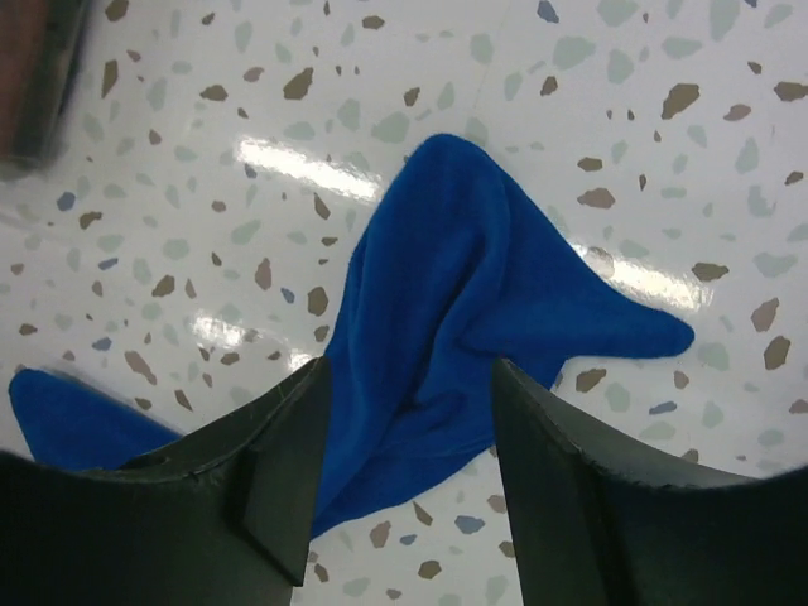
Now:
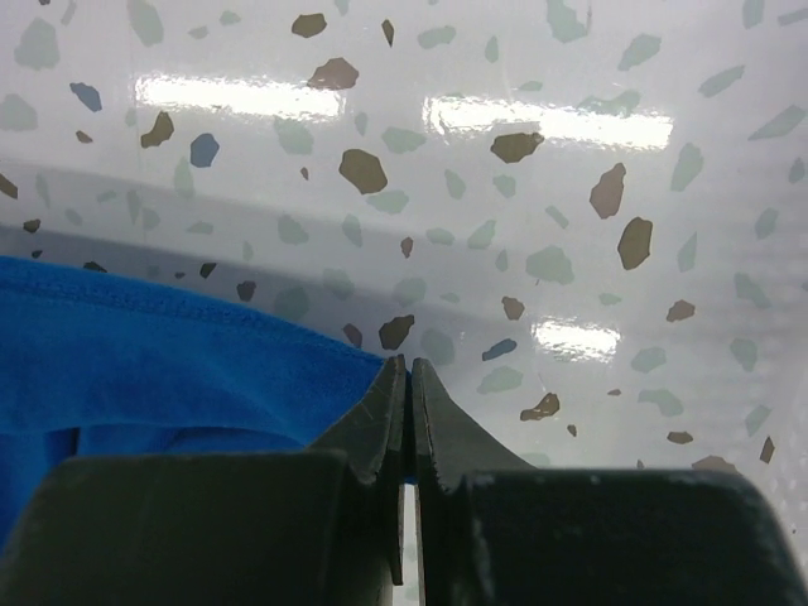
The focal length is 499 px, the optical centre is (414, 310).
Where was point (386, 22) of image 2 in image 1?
[643, 176]
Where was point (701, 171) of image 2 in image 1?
out of view
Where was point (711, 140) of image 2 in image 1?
out of view
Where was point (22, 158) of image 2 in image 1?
[344, 194]
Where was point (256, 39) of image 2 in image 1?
[551, 163]
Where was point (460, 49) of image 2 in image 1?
[686, 204]
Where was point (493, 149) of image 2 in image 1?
[693, 270]
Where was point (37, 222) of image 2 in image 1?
[334, 239]
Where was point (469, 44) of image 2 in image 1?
[693, 202]
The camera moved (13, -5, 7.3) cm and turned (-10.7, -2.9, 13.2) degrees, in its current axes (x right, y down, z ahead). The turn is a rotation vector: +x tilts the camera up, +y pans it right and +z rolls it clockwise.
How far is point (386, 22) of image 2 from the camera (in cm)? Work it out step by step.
Match in image 1: (643, 176)
Lens distortion: small
Corrected for the turn = (643, 176) rotated by (10.7, 2.9, -13.2) degrees = (643, 6)
Parallax in x = 643 − 386 = 257 px
Pixels from centre = 643 − 414 = 229 px
Depth = (focal length × move right − pixels from centre × move ahead) / parallax = (499 × 13 − 229 × 7.3) / 257 = (6487 − 1671.7) / 257 = 4815.3 / 257 = 18.7 cm
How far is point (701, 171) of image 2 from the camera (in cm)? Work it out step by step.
Match in image 1: out of view, so can't triangulate
Estimated depth ≈ 18.4 cm
